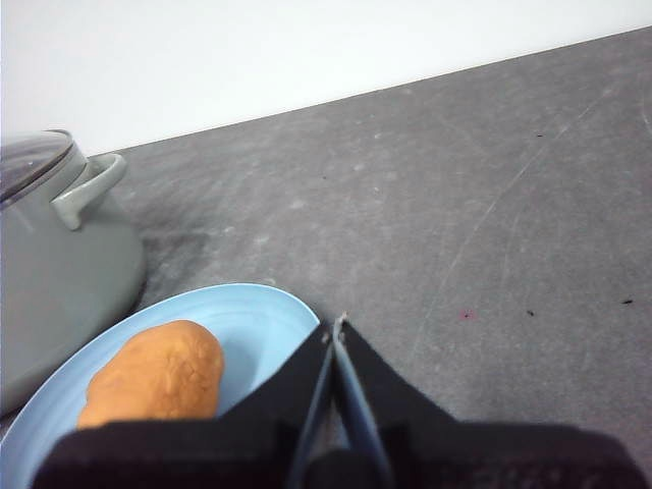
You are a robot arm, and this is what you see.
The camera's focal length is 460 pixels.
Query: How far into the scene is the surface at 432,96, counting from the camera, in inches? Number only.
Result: 24.9
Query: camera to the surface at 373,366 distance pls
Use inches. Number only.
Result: 4.0
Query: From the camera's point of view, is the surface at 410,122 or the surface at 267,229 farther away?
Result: surface at 410,122
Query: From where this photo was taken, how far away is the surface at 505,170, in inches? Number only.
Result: 16.3
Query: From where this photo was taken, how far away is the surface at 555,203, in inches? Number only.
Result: 14.0
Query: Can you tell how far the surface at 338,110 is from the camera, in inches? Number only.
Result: 27.4
